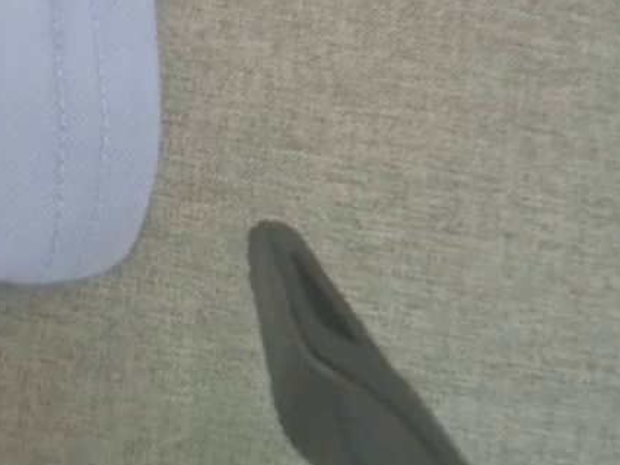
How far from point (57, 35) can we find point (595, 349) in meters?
0.115

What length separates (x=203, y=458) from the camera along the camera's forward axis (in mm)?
133

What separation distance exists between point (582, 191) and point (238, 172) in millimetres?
67

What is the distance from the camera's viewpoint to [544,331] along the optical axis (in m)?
0.155

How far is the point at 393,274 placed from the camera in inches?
5.76

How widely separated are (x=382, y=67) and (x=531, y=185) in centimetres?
3.6

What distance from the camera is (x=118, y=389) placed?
0.129 metres

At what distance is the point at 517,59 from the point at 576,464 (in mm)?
77

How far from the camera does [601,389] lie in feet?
0.518

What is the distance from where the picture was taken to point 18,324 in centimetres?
12.4

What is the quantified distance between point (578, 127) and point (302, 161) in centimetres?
5.6

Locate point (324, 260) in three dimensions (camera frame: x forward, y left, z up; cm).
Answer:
(14.2, -0.2, -0.5)

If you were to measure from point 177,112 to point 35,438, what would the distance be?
0.065m

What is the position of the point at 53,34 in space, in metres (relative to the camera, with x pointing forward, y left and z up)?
(0.114, 0.042, 0.033)

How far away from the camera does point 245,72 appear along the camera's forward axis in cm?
14.1

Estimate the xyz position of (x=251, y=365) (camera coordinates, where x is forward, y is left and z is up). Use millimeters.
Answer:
(136, 11, -24)

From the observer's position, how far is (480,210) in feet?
0.502

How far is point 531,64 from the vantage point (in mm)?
161
